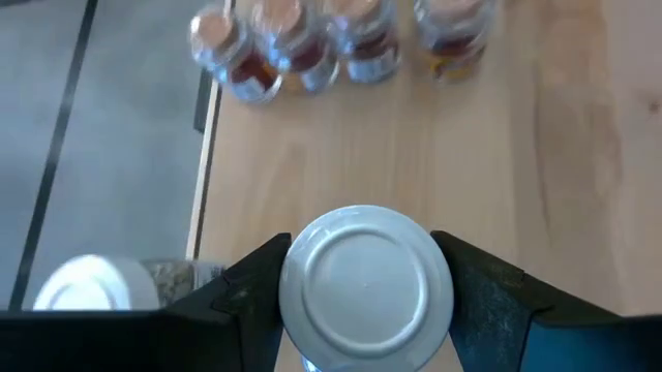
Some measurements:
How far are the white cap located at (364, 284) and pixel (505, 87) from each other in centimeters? Just about 22.3 centimetres.
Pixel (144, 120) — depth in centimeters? I'd estimate 147.8 centimetres.
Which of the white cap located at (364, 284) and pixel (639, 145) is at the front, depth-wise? The white cap located at (364, 284), I think.
